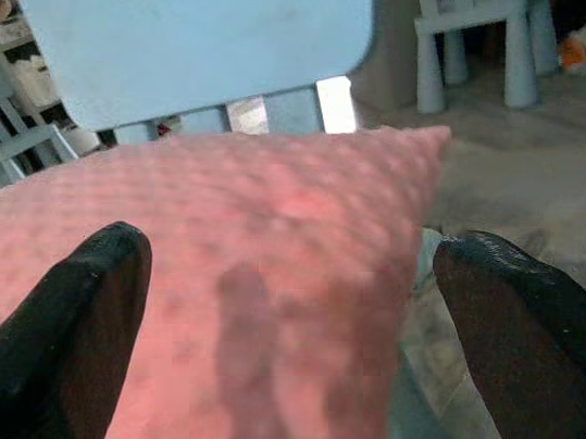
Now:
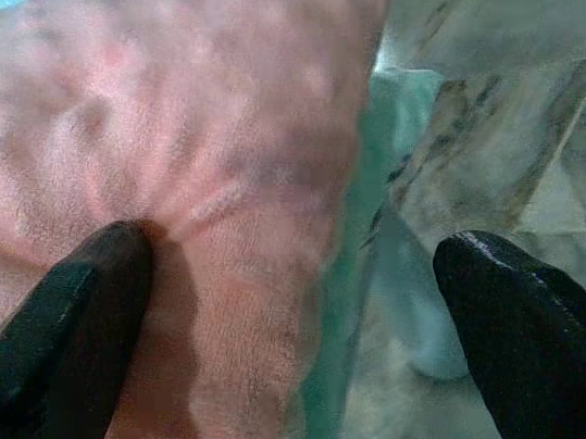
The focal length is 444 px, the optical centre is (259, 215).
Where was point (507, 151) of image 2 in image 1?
hidden
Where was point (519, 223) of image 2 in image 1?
hidden
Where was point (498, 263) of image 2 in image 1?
on the gripper
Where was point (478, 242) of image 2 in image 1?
on the gripper
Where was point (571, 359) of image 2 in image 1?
on the gripper
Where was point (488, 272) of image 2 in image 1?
on the gripper
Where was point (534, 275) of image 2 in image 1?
on the gripper
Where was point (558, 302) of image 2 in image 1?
on the gripper
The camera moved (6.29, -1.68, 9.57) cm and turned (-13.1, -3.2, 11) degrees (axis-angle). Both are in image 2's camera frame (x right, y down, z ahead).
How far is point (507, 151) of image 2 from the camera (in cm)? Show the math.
Same point in image 1: hidden, so can't triangulate
Depth by eye ≈ 62.9 cm
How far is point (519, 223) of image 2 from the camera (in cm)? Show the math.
Same point in image 1: hidden, so can't triangulate
Depth by eye ≈ 55.5 cm
